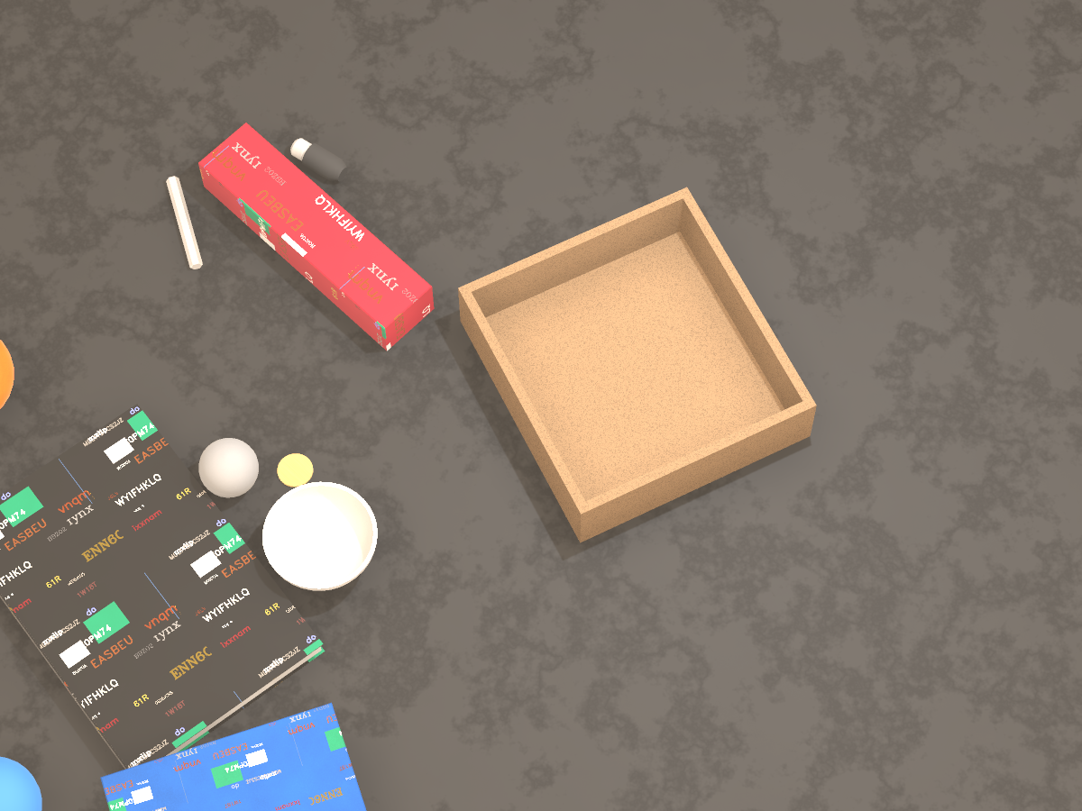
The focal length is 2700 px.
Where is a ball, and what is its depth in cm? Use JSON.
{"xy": [228, 468], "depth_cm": 190.9}
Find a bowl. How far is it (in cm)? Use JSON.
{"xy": [320, 535], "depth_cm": 192.7}
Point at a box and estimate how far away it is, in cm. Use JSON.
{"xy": [316, 236], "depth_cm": 199.0}
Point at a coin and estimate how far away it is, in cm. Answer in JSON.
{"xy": [295, 469], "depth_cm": 195.0}
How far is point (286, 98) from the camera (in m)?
2.083
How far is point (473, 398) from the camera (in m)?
1.976
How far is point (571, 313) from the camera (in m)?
2.001
